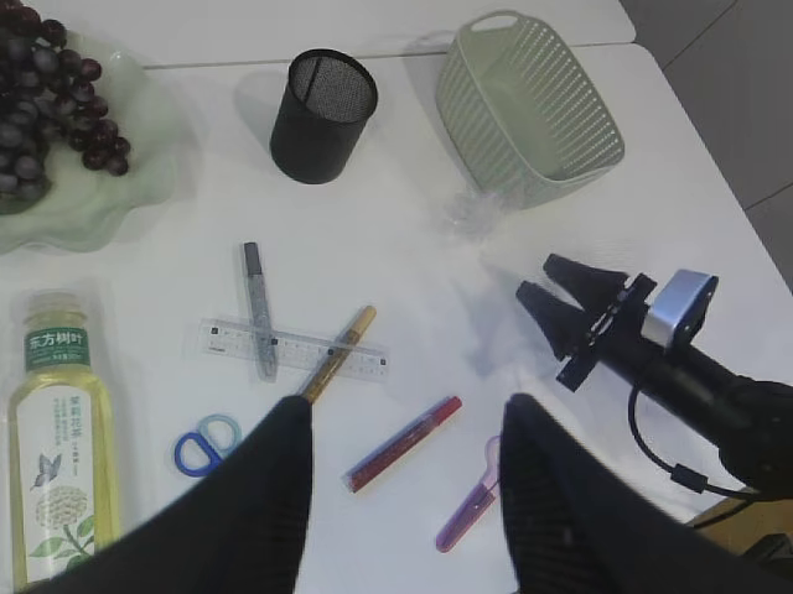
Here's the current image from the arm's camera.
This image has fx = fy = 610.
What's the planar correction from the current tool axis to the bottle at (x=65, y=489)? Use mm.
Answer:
214 millimeters left; 194 millimeters down.
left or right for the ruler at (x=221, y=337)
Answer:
Left.
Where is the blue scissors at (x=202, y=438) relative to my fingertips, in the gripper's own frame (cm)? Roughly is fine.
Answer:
16 centimeters left; 22 centimeters down; 30 centimeters forward.
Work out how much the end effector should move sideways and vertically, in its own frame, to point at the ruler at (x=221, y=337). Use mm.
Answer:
153 millimeters left; 160 millimeters down.
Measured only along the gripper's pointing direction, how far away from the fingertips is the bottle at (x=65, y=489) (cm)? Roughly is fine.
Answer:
Roughly 21 centimeters.
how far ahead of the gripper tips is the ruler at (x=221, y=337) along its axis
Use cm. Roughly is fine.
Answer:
Roughly 36 centimeters.
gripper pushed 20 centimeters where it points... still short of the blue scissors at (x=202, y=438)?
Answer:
Yep.
